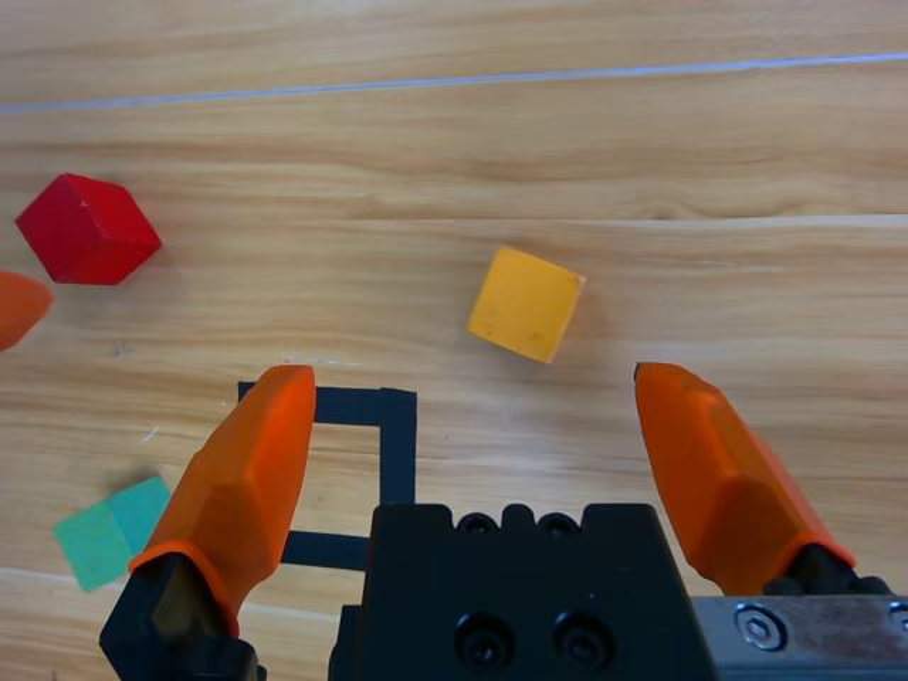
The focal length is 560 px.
Question: What's the distance to the small solid yellow cube from the camera position?
[A] 0.162 m [B] 0.234 m
Answer: B

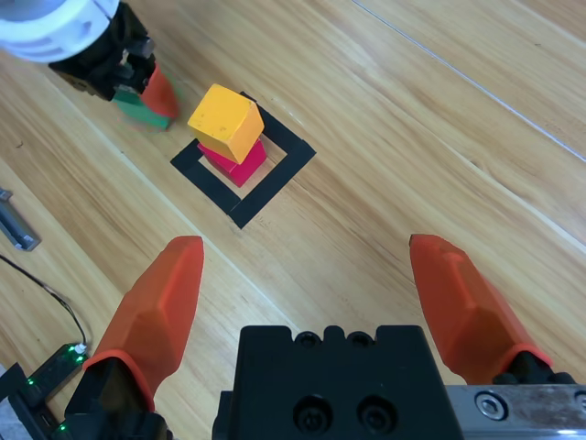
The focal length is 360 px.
Question: What's the distance to the rectangular block @ <239, 173> from the camera position?
[A] 0.674 m [B] 0.325 m [C] 0.156 m
Answer: B

